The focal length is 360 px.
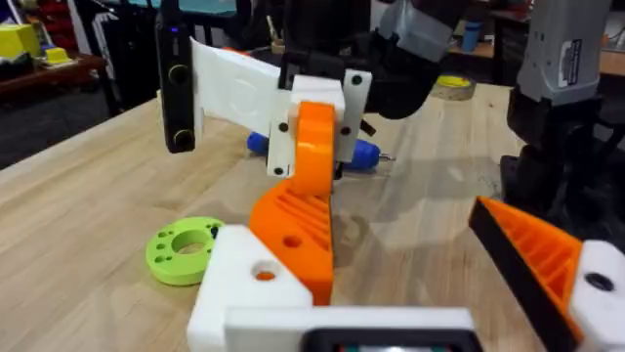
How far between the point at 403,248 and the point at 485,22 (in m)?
2.05

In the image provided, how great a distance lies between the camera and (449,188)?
49.9 centimetres

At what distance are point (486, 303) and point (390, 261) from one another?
0.10 meters

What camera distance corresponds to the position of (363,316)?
0.12 metres

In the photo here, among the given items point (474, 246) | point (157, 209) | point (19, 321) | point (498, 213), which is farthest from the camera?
point (157, 209)

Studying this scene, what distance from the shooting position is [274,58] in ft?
2.76

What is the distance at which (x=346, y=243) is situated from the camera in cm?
40.3

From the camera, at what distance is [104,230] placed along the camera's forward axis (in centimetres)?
42.0

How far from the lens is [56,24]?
10.185 feet

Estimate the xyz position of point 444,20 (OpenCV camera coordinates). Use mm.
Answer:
(108, -128, 284)

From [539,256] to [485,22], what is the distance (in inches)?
87.18

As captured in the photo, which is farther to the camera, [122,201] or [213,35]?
[213,35]

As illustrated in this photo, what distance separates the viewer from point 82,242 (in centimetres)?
40.1

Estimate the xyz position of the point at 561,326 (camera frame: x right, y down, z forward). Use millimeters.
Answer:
(95, 55, 135)

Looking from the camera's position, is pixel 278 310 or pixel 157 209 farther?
pixel 157 209

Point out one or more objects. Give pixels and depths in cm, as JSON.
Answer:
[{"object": "green disc", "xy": [186, 250], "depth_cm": 38.7}]

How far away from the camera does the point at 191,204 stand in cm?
46.1

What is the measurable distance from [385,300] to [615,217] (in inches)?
11.73
